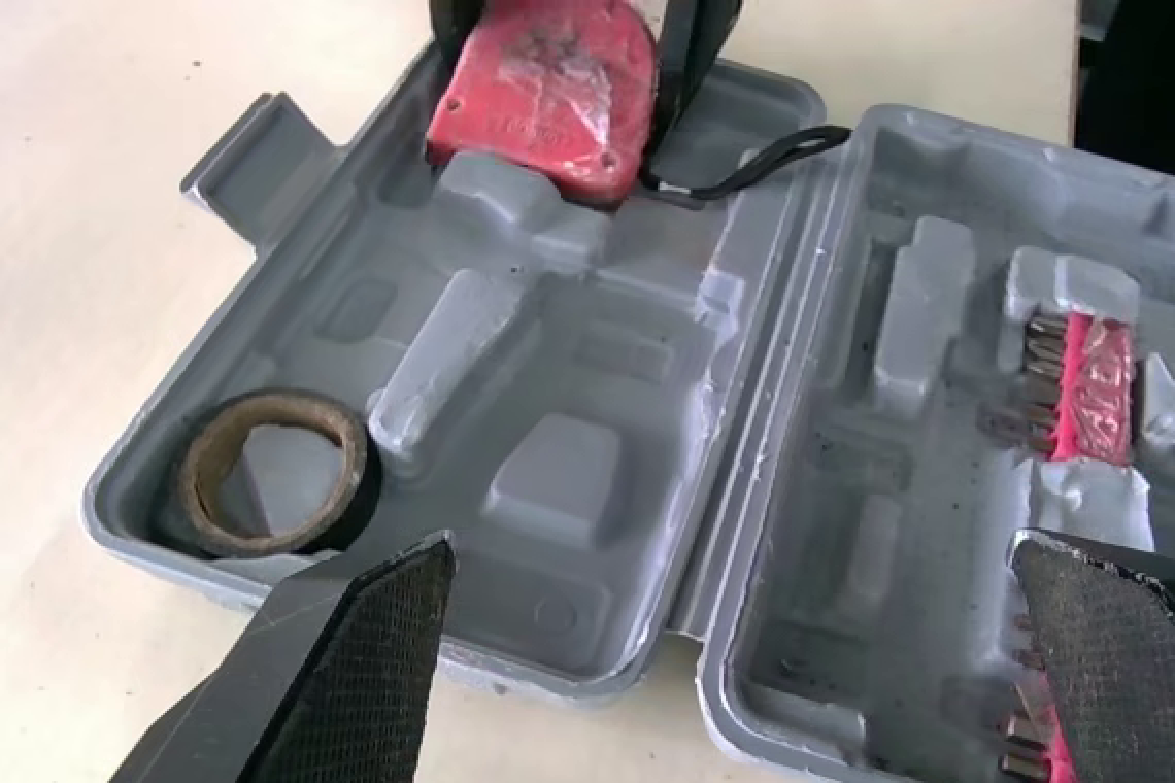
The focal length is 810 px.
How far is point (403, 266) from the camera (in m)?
0.218
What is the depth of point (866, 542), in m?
0.183
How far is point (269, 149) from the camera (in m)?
0.202
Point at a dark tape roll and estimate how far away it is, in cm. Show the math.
Location: (213, 448)
Opposite edges: (175, 479), (379, 465)
Apparent size = √((379 - 175)² + (479 - 465)²) = 204 px
Real size ≈ 4.3 cm
Depth = focal length · real size / apparent size = 810 · 4.3 / 204 = 17.1 cm
